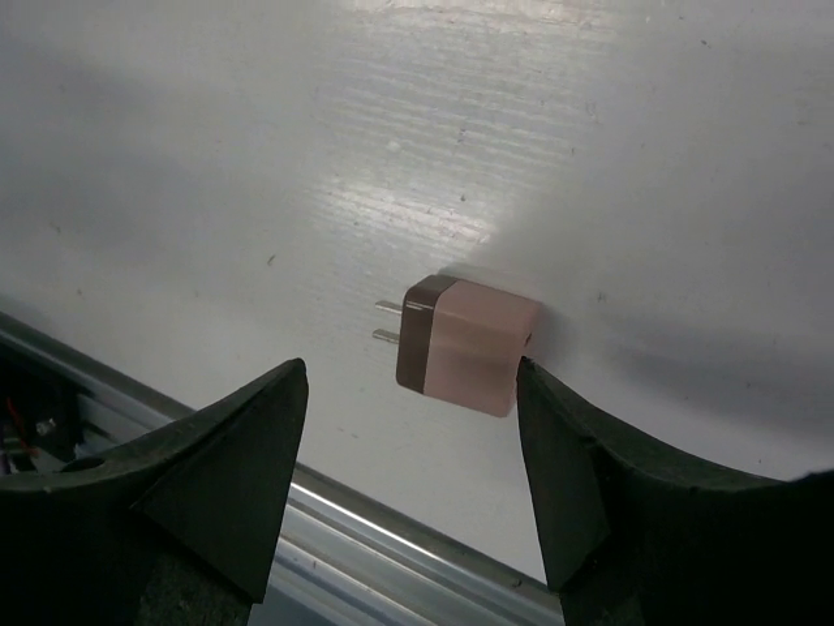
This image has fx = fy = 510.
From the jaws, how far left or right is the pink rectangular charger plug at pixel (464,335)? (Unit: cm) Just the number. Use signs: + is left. -1.8
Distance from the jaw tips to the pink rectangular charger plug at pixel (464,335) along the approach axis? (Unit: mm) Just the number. 24
